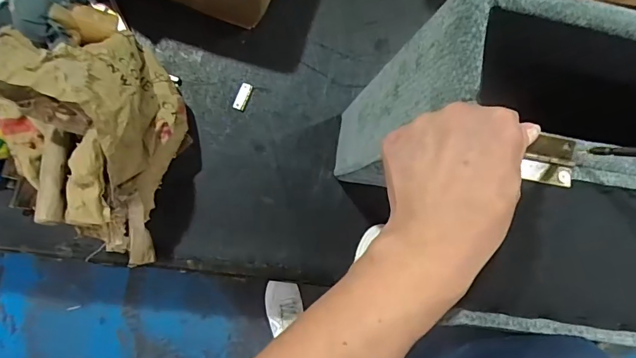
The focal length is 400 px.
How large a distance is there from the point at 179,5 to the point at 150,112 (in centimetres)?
21.3

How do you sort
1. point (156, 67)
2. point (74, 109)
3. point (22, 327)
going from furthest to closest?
point (22, 327) → point (156, 67) → point (74, 109)

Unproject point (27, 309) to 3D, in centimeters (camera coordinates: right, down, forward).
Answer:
(-71.8, 32.3, 99.3)

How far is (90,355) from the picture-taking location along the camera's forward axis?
107.0 centimetres

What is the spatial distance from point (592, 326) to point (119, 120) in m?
0.535

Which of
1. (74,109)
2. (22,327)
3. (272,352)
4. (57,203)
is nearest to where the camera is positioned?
(272,352)

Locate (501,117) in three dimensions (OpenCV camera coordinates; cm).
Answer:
(10.3, -3.5, 22.5)

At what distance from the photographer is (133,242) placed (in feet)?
2.165

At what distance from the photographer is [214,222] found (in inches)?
28.20

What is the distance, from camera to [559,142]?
0.979 ft

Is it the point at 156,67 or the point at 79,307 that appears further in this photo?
the point at 79,307

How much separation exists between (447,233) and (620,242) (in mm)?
172

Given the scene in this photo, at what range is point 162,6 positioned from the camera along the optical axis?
701mm

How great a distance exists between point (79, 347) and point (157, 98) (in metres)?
0.797

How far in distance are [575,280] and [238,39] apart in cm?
62.9

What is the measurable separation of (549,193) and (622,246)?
0.067m

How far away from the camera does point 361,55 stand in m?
0.768

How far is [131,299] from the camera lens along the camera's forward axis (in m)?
1.049

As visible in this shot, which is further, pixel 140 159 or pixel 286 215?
pixel 286 215

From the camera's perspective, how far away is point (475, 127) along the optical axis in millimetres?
228

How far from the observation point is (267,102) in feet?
2.411

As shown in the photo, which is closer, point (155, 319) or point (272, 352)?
point (272, 352)

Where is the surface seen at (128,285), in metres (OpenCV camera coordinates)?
(-0.502, 0.282, 1.062)
